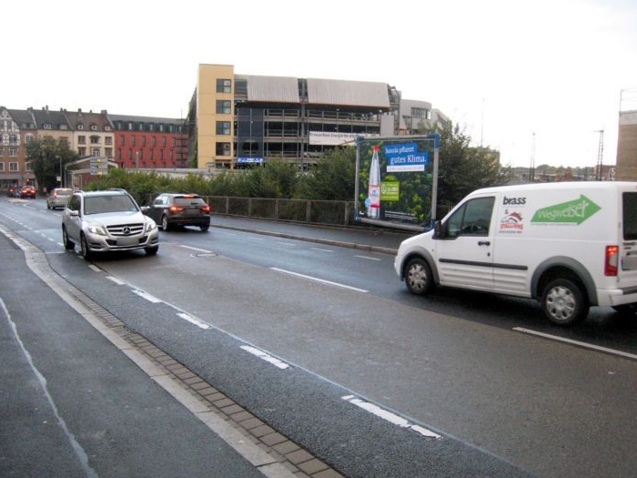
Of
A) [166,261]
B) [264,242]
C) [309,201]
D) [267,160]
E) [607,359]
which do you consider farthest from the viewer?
[267,160]

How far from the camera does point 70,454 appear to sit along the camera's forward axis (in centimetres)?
413

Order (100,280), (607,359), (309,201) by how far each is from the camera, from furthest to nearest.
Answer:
(309,201) → (100,280) → (607,359)

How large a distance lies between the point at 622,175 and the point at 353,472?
44456 mm

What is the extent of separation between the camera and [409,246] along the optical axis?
10808 millimetres

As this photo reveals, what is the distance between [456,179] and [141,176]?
109 feet

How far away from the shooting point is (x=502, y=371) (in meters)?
6.15

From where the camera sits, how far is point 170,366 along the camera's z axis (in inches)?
247

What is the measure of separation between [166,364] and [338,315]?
3154 millimetres

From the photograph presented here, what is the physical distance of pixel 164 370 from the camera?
20.1ft

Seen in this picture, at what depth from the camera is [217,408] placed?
5075mm

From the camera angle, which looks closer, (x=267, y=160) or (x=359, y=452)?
(x=359, y=452)

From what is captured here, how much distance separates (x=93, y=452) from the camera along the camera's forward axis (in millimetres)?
4181

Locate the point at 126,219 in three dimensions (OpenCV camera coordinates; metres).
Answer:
(-4.92, -0.49, 15.72)

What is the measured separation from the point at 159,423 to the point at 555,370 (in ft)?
12.9

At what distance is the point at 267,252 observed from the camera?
57.6 feet

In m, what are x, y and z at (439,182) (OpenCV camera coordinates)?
(4.44, -2.06, 22.25)

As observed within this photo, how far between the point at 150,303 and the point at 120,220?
6539 millimetres

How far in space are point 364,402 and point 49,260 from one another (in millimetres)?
12463

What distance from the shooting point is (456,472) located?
12.8ft

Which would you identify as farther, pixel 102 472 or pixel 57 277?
pixel 57 277

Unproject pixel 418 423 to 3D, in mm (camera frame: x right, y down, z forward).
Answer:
(776, 1438, 4723)

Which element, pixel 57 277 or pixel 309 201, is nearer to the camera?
pixel 57 277
